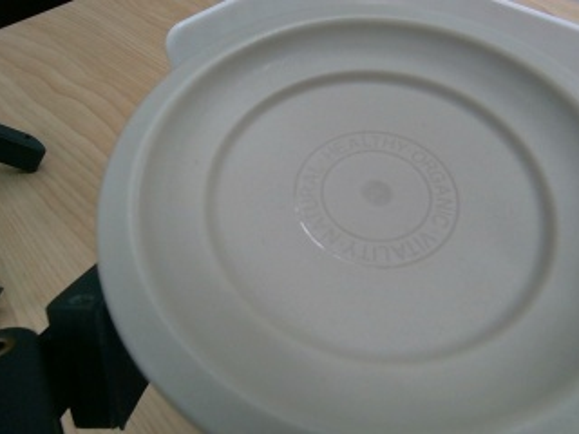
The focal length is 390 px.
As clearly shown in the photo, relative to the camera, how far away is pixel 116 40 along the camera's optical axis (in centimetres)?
34.5

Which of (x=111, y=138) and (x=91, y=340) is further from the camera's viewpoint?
(x=111, y=138)

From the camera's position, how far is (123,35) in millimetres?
349

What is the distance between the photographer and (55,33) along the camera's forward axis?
0.36 m

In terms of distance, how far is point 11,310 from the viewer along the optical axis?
204mm

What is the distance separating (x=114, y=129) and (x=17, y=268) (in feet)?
0.36

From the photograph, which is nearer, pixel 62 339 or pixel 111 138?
pixel 62 339

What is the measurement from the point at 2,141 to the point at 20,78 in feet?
0.38

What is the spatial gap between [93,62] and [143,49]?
4.1cm

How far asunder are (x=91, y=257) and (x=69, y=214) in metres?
0.04

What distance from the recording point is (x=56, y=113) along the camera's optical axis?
0.961 ft

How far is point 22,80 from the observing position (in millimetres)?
319

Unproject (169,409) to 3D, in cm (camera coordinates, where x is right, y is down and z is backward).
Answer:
(-5.0, 8.1, -16.9)

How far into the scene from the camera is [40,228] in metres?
0.23

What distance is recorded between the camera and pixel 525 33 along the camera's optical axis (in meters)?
0.18

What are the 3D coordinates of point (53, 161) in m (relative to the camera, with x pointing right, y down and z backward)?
(-0.152, -0.036, -0.264)

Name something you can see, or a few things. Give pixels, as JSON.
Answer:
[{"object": "plate", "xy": [388, 217]}]
